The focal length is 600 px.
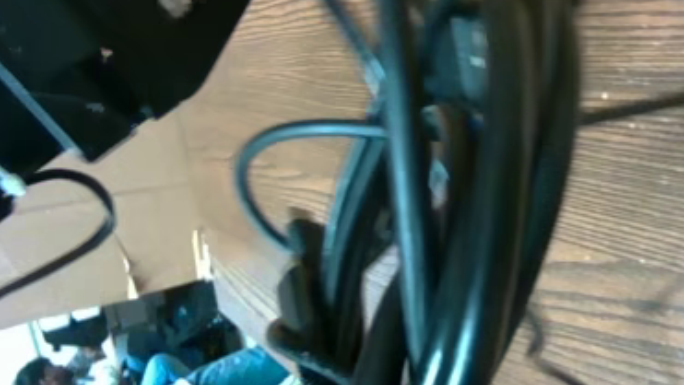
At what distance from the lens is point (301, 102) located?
1.786ft

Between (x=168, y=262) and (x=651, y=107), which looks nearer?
(x=651, y=107)

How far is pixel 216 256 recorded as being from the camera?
88.2 cm

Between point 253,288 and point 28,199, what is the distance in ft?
0.99

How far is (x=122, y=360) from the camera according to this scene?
3232 mm

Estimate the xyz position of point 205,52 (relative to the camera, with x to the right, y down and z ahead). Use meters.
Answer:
(-0.035, -0.036, 0.165)

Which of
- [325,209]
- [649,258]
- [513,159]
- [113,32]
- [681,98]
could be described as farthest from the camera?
[325,209]

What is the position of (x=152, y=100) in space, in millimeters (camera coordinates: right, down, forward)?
(-46, -22, 157)

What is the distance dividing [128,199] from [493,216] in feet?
2.80

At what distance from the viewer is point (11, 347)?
341.8cm

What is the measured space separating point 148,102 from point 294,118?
1.352ft

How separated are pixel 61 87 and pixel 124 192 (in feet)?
2.46

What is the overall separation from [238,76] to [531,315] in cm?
43.3

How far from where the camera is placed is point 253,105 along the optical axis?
64.2 centimetres

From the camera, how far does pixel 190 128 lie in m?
0.84

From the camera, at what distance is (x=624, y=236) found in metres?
0.28

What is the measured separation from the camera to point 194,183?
0.90m

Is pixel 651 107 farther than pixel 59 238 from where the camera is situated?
No

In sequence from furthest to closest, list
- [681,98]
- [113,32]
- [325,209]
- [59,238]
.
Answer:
[59,238], [325,209], [681,98], [113,32]

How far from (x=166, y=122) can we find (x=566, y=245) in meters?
0.69

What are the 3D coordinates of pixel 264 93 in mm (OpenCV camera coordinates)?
(-73, -97, 612)

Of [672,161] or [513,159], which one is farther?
[672,161]

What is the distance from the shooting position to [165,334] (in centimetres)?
326.7
